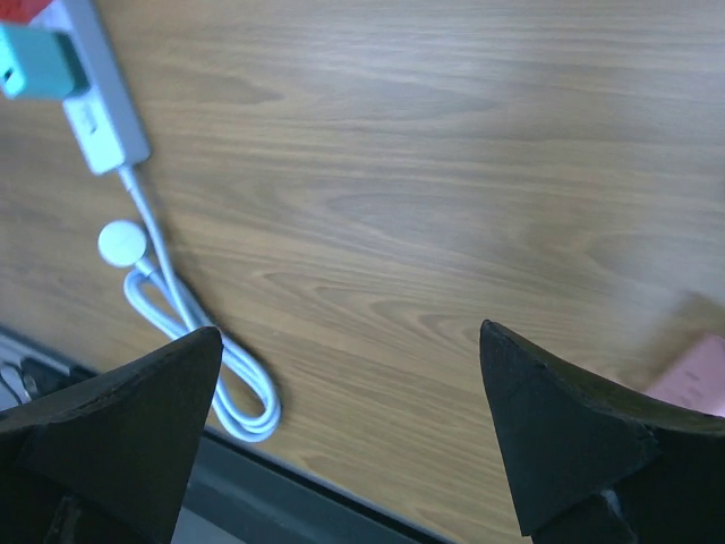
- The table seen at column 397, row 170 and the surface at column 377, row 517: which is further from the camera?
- The surface at column 377, row 517.
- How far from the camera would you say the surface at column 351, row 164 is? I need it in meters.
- 0.277 m.
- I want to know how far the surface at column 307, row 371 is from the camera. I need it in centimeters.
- 35.7 cm.
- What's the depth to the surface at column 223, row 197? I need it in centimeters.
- 33.3 cm.
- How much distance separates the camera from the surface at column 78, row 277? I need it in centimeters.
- 46.0 cm.
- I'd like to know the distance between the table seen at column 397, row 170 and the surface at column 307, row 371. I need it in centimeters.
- 17.8 cm.
